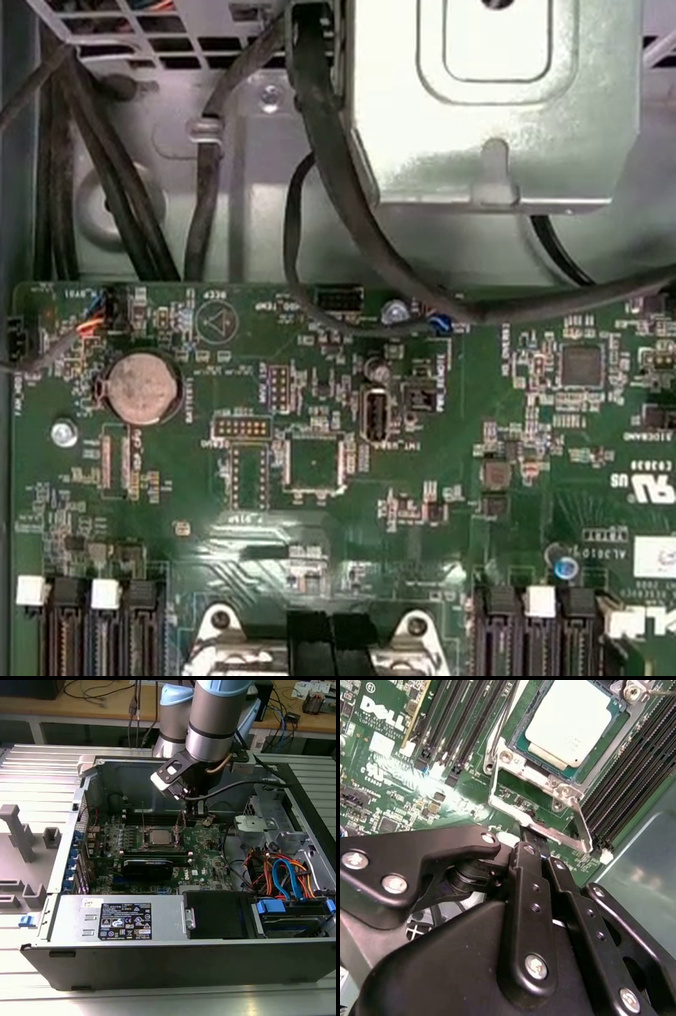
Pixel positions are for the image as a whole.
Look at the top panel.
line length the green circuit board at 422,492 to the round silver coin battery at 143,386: 84 millimeters
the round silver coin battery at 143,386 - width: 20 millimeters
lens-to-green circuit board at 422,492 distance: 204 millimeters
